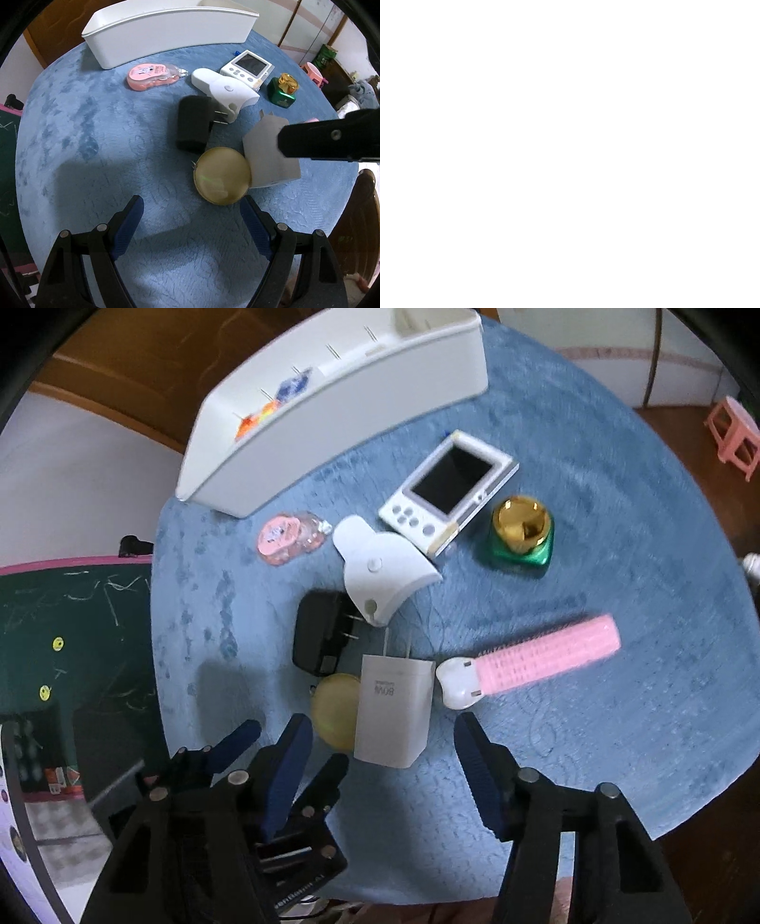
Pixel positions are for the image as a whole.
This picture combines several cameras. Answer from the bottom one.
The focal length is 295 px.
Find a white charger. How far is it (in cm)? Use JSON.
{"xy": [394, 711], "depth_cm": 13.2}
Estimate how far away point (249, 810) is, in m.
0.065
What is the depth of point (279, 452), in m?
0.196
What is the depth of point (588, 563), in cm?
14.1
